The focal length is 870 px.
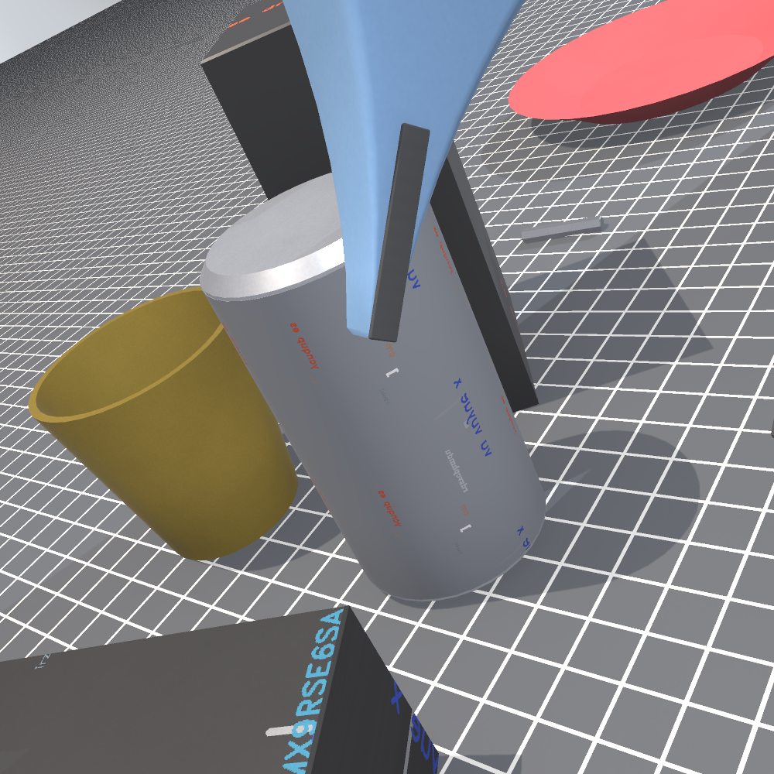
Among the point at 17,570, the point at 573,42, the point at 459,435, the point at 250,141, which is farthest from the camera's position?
the point at 573,42

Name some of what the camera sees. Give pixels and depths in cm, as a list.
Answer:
- plate (650,63): 59.1 cm
- can (380,407): 23.0 cm

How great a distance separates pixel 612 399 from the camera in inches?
12.65

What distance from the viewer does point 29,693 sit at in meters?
0.217

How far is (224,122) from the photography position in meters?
1.007

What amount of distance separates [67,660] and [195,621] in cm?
9.2

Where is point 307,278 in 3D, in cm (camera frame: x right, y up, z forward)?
(-1.9, 2.6, 20.9)

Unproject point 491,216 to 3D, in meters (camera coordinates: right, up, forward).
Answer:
(0.060, 0.097, 0.498)

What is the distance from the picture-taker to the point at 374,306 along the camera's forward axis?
0.116 meters

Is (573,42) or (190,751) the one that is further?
(573,42)

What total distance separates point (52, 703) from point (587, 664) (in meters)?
0.136

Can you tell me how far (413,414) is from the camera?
233mm

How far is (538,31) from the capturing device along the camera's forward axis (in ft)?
2.595

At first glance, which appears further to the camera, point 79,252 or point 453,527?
point 79,252

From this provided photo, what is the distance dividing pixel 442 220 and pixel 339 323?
0.309ft

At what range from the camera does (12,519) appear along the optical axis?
427 mm

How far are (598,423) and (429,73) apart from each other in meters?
0.217

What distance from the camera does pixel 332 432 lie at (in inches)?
9.28
